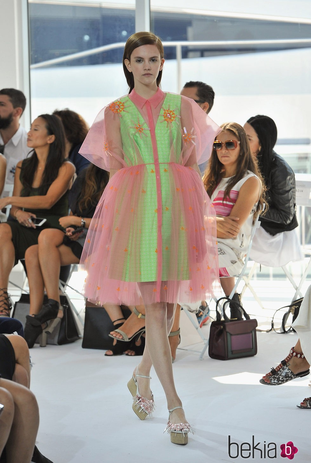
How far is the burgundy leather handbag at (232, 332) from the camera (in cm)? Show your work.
Edge pixels: (225, 296), (225, 360)
Real size ≈ 37.5 cm
Apparent size = 360 − 296 = 64 px
Focal length ≈ 1130 px
Distance = focal length × real size ÷ apparent size = 1130 × 37.5 ÷ 64 = 662.1 cm
